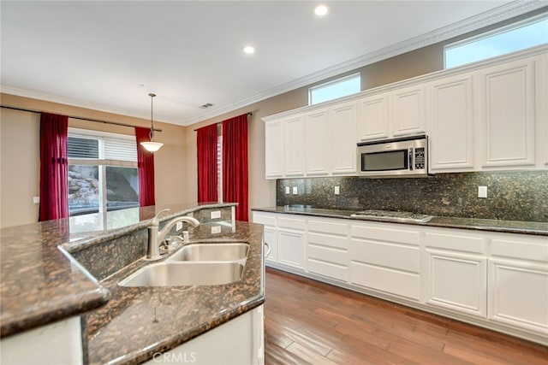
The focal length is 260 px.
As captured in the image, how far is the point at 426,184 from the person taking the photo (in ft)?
9.71

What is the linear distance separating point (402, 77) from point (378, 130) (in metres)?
0.76

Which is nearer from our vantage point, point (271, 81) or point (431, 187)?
point (431, 187)

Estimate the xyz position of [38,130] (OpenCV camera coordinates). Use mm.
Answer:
(-4011, -888, 4363)

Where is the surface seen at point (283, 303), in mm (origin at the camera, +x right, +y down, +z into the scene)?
(107, 1311, 2787)

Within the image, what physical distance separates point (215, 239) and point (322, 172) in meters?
2.05

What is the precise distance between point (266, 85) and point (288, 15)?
1775 mm

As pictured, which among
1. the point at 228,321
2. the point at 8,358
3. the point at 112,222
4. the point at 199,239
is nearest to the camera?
the point at 8,358

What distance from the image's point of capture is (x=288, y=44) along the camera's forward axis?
302 cm

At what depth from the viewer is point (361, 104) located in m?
3.16

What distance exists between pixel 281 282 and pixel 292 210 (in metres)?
0.99

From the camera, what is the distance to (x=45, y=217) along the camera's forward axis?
4.32 meters

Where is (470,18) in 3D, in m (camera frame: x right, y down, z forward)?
(1.98, -1.66, 2.59)

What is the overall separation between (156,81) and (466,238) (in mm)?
4498

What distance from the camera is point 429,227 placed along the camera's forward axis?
246 centimetres

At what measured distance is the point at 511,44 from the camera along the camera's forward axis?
2.59 meters

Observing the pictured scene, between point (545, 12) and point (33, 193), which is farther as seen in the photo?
point (33, 193)

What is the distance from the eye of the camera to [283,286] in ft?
10.6

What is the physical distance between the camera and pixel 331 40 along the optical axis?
2955mm

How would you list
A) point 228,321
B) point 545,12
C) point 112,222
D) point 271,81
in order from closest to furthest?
1. point 228,321
2. point 112,222
3. point 545,12
4. point 271,81

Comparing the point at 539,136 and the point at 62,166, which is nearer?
the point at 539,136

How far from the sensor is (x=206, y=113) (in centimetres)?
576

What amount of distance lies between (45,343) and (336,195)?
141 inches
